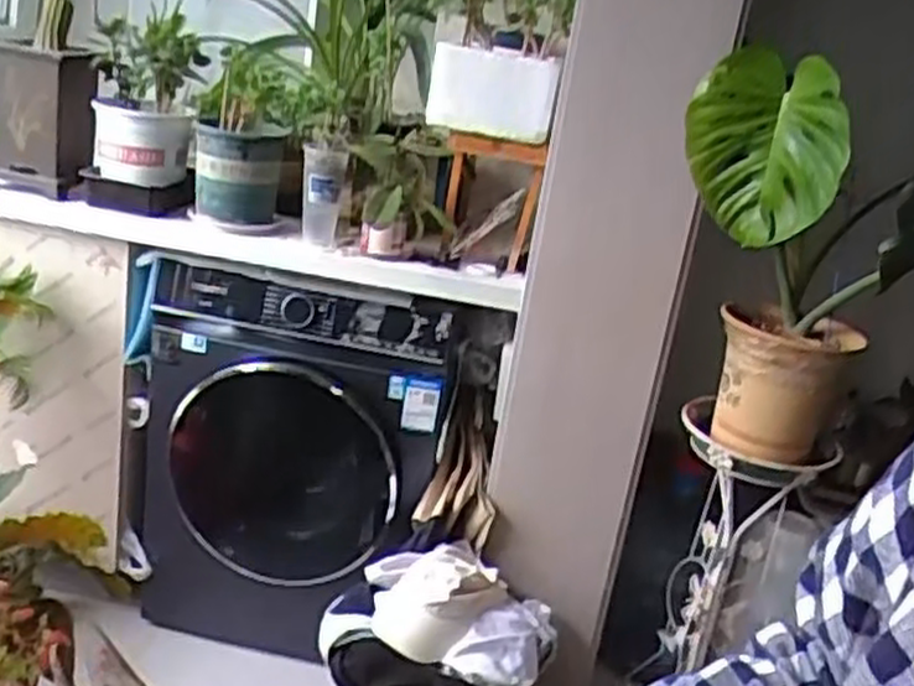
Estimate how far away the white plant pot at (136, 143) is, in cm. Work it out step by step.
Edges: (94, 141), (190, 141)
Actual size ≈ 18.1 cm
Size in the image = 190 - 94 = 96 px
Focal length ≈ 950 px
Distance = focal length * actual size / size in the image = 950 * 18.1 / 96 = 179.1 cm
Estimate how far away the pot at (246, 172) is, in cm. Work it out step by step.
Edges: (241, 132), (241, 224)
Actual size ≈ 17.3 cm
Size in the image = 224 - 132 = 92 px
Distance = focal length * actual size / size in the image = 950 * 17.3 / 92 = 178.6 cm
